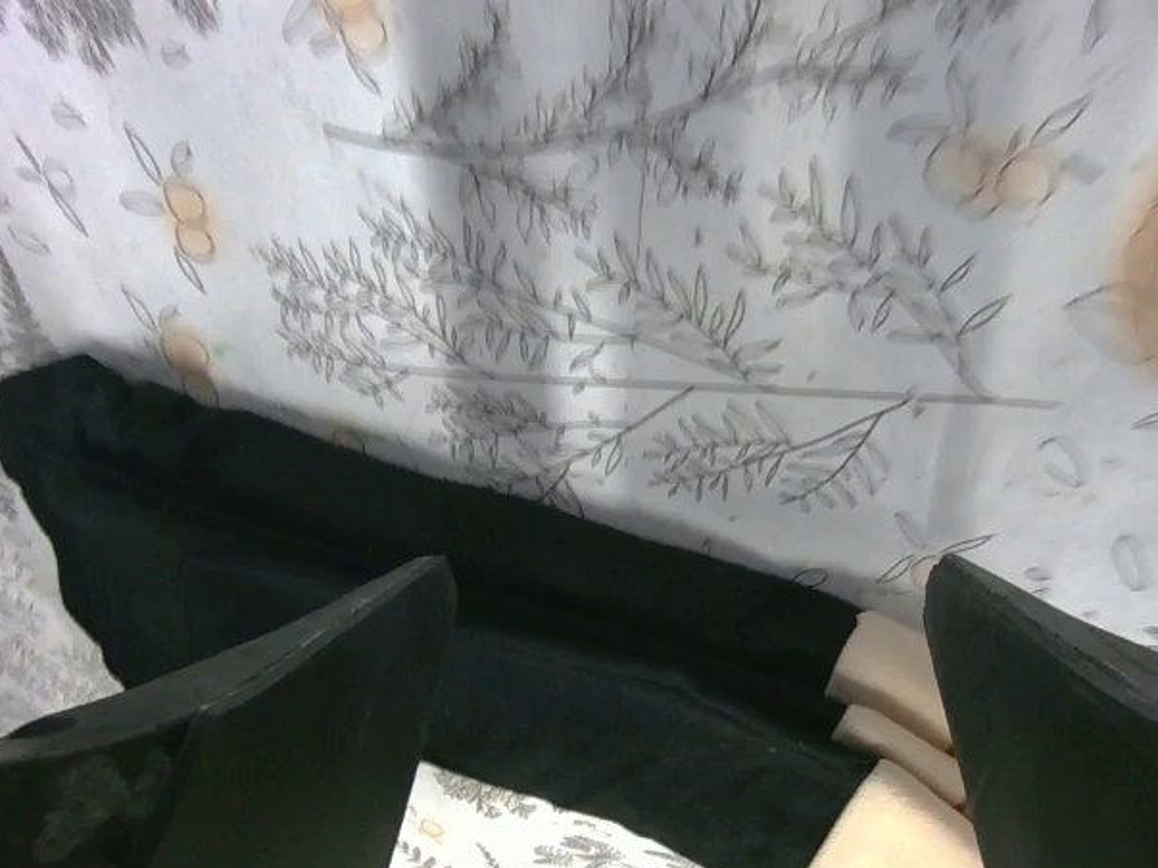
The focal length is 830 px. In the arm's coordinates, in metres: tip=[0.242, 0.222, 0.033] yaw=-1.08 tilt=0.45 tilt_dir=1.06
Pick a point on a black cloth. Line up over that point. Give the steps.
Black cloth: pixel (632, 705)
Spot straight below the gripper: (716, 505)
Error right in the image ≈ -0.012 m
Error up in the image ≈ -0.037 m
Image right, in the arm's axes = (cos(yaw), sin(yaw)) = (cos(-1.08), sin(-1.08)) = (0.471, -0.882)
Image up, in the arm's axes = (-sin(yaw), cos(yaw)) = (0.882, 0.471)
Move = error right × image right + error up × image up = -0.012 × (0.471, -0.882) + (-0.037) × (0.882, 0.471) = (-0.038, -0.007) m
New position = tip + move = (0.242, 0.222) + (-0.038, -0.007) = (0.204, 0.215) m
Distance to move = √((-0.038)² + (-0.007)²) = 0.039 m
Lined up before the move (within 0.02 m)? 0.039 ≥ 0.02, so no
